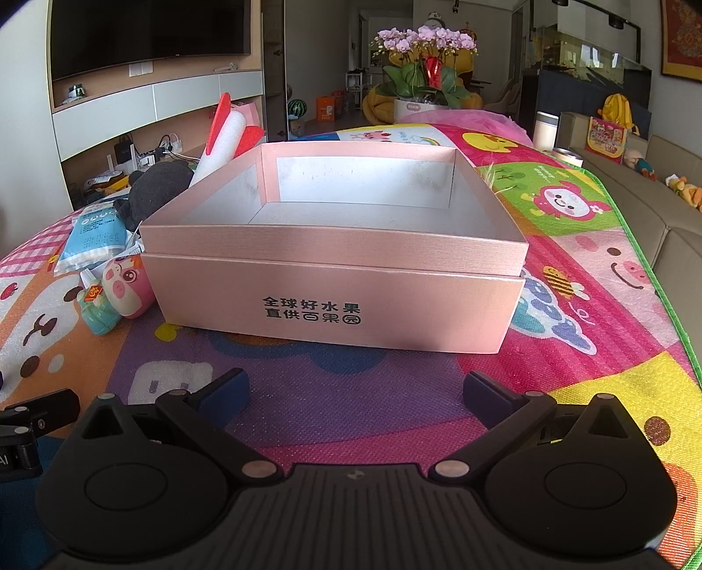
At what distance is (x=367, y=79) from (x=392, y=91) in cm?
455.7

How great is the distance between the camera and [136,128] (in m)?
1.067

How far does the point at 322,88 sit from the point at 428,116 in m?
3.780

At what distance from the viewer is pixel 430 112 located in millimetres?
777

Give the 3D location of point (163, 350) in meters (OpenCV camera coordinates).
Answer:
(-0.112, 0.032, 0.165)

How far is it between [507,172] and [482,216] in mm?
320

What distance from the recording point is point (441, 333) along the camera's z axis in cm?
15.8

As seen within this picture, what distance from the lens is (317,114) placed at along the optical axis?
3.704 metres

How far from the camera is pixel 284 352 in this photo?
0.169 m

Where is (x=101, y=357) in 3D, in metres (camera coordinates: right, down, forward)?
(-0.160, 0.039, 0.157)

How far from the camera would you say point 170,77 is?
127.0 centimetres

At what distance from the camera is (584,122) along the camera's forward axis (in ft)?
4.508

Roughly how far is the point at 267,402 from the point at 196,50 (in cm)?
206.2

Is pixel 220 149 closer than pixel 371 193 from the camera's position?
Yes

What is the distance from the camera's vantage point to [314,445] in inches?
5.01

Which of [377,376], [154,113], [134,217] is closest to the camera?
[377,376]

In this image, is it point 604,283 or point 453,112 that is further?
point 453,112

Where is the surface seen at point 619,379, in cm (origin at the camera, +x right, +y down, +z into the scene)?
(17.0, 5.3, 15.5)

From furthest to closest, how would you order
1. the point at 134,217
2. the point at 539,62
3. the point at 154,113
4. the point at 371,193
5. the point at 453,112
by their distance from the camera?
the point at 539,62 > the point at 154,113 > the point at 453,112 > the point at 371,193 > the point at 134,217

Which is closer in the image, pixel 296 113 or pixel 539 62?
pixel 539 62

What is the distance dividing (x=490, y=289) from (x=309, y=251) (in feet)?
0.270

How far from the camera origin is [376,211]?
11.96 inches

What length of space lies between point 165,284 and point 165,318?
2.9 cm
